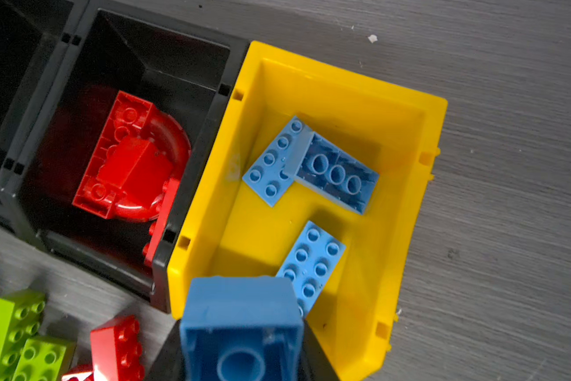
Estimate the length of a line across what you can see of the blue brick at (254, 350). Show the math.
Real size: about 3.0 cm
Edge pixels: (181, 350), (301, 350)
Size in the image = 301 - 181 = 120 px
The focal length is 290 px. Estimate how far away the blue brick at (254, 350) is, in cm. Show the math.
Depth = focal length * real size / size in the image = 290 * 3.0 / 120 = 7.2 cm
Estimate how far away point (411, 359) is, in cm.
21.4
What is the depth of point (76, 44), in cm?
20.3
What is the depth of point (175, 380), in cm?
7.0
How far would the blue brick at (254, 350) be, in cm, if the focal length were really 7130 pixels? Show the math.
Depth = focal length * real size / size in the image = 7130 * 3.0 / 120 = 178.2 cm
